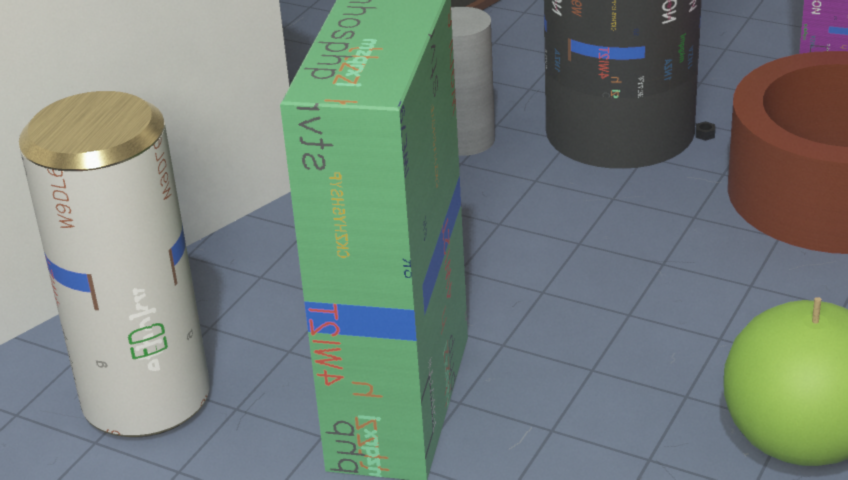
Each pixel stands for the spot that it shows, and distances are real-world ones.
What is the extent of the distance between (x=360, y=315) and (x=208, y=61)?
0.196 meters

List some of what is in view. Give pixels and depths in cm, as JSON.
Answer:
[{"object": "can", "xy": [117, 260], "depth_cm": 57.9}]

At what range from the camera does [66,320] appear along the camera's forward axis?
0.605m

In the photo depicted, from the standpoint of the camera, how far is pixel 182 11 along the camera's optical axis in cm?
68.7

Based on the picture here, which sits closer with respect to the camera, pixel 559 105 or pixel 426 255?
pixel 426 255

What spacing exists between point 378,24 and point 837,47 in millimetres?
314

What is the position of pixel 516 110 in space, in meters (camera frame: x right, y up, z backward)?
(0.049, 0.068, -0.830)

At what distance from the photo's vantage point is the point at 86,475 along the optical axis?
0.616 m

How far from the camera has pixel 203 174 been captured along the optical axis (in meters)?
0.732

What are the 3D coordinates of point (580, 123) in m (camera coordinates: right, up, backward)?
(0.077, 0.057, -0.771)

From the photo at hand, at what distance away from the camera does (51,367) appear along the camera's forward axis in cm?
67.3

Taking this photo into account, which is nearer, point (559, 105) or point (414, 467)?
point (414, 467)

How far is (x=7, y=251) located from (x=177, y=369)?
0.350ft

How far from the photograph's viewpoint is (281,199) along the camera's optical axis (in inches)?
30.38

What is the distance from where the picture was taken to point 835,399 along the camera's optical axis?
1.844 ft

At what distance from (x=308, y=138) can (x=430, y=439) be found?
14.3 centimetres

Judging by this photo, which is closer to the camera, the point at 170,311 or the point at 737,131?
the point at 170,311

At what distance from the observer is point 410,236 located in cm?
54.0
